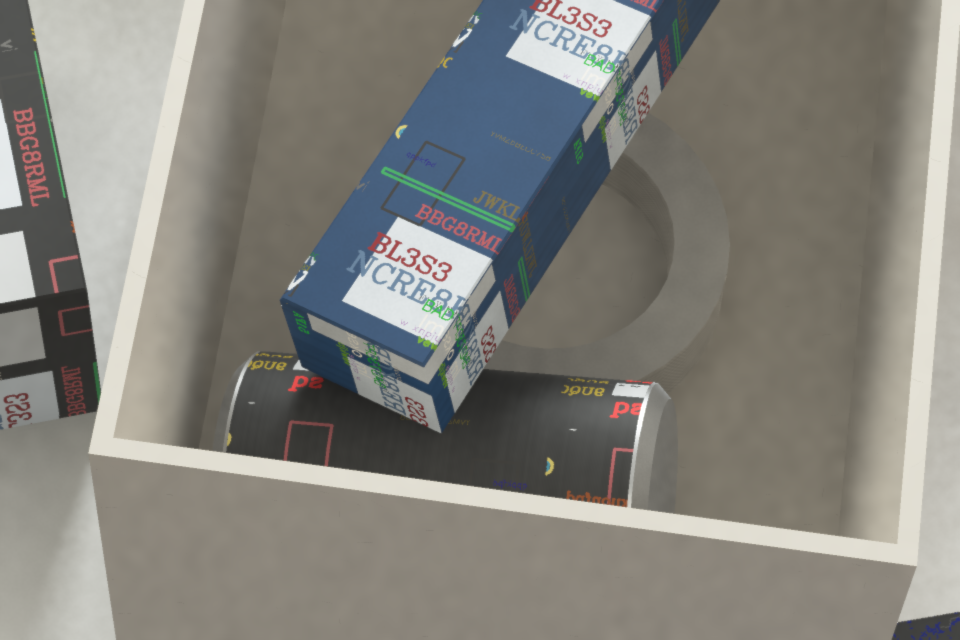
> Quick one: depth of the point at (406, 19)? [millimetres] No need to be exact.
~1084 millimeters.
> Is the point at (165, 415) located more distant from the camera compared to the point at (779, 174)? True or false?
False.
> Guess how far the point at (642, 17) is from the lens. [millimetres] No need to be exact.
~942 millimeters.
> Could you work out the distance between the point at (779, 174) and the point at (642, 17)? [millimetres] No need to be exact.
~134 millimeters.
> More than 700 millimeters between the camera and the point at (726, 179)? True or false?
True.
